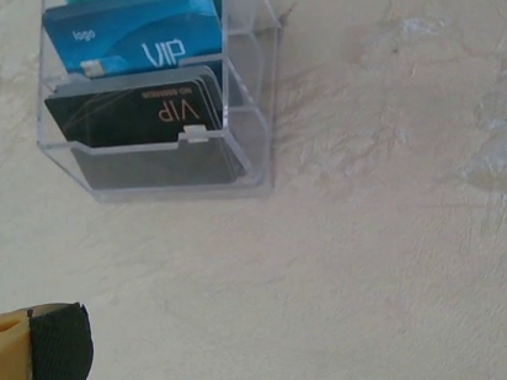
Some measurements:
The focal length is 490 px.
In the camera image, which side of the black card near (144, 113), right or left, is the one farther from the gripper? Left.
If the photo is cropped starting at the lower edge, would the black card near (144, 113) be removed before the blue card near (137, 33)? Yes.
If the black card near (144, 113) must end up exactly halfway across the photo, which way does it travel, left or right? Right.
To approach the blue card near (137, 33), should a gripper at the image's centre head left or right in the picture? Left.
